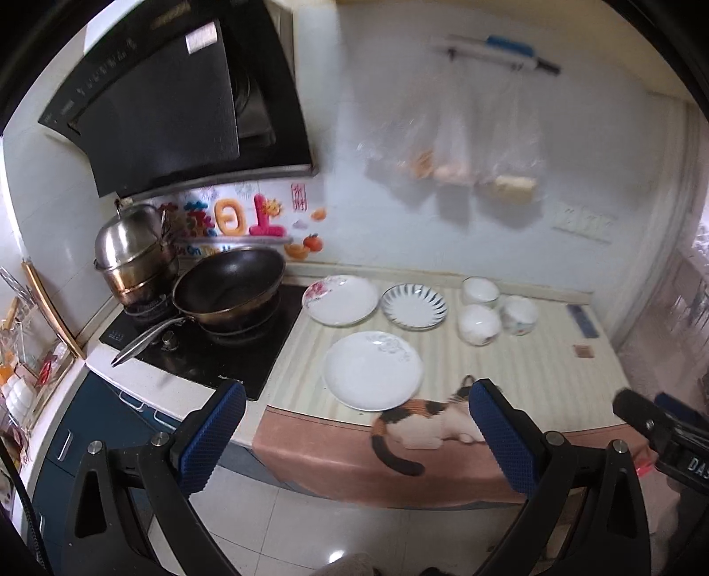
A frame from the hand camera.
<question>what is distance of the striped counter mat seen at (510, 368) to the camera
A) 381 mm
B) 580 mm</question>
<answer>B)</answer>
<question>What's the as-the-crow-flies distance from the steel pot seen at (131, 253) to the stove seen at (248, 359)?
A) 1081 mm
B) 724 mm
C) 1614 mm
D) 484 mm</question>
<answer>D)</answer>
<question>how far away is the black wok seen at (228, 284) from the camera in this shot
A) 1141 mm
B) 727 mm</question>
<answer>B)</answer>
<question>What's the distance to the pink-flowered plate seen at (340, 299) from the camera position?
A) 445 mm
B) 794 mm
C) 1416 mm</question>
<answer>B)</answer>
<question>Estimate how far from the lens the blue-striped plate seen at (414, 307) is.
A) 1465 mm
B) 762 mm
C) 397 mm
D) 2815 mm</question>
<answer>B)</answer>
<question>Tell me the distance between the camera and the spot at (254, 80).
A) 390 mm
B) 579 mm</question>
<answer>A)</answer>
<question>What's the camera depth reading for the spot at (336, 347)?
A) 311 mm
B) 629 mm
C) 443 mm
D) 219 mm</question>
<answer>B)</answer>
